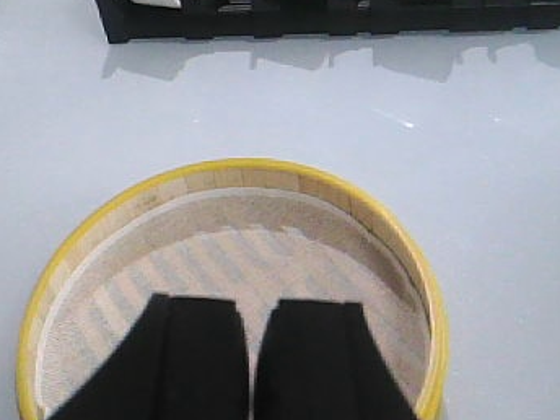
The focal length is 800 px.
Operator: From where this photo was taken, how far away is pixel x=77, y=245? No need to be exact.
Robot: about 0.45 m
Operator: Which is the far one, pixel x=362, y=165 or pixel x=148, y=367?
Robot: pixel x=362, y=165
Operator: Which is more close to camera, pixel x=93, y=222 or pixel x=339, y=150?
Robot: pixel x=93, y=222
